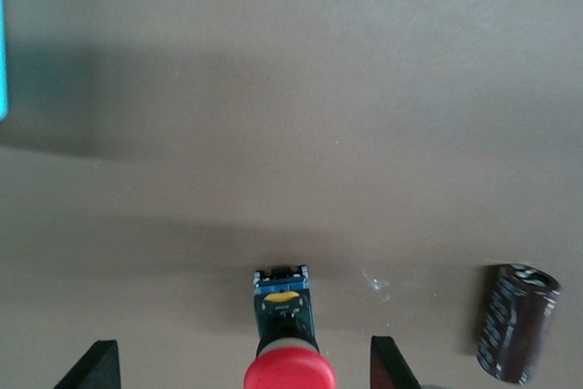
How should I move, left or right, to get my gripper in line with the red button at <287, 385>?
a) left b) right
b
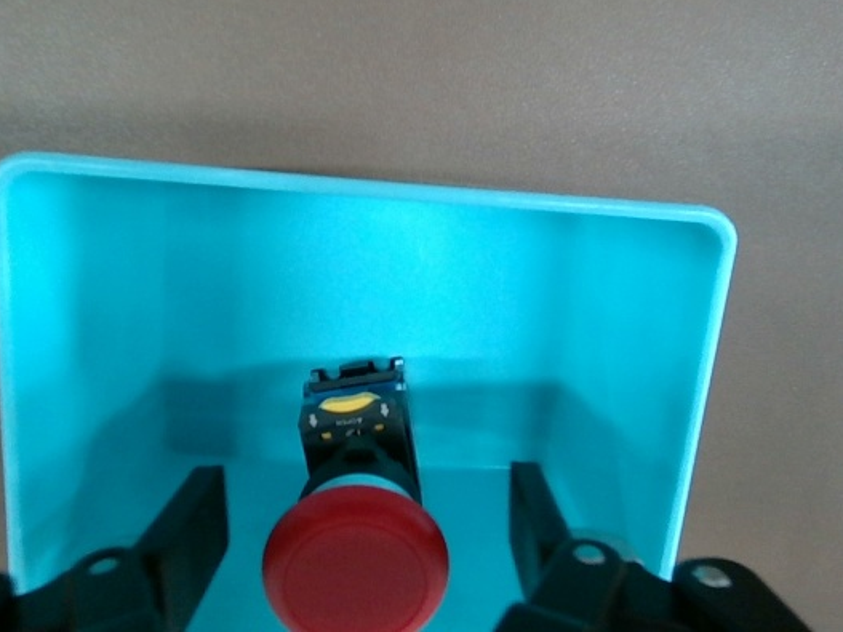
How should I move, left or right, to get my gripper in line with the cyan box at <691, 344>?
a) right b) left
a
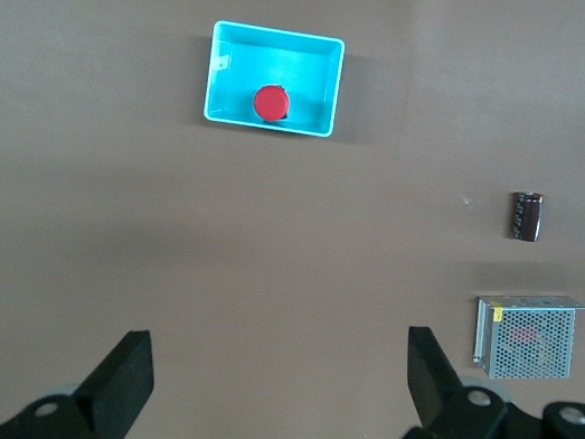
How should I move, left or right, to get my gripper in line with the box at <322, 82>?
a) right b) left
a
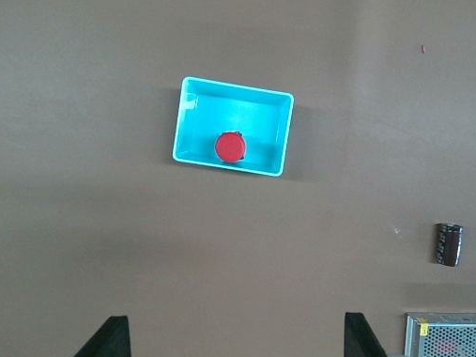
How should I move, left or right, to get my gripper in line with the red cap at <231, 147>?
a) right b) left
b
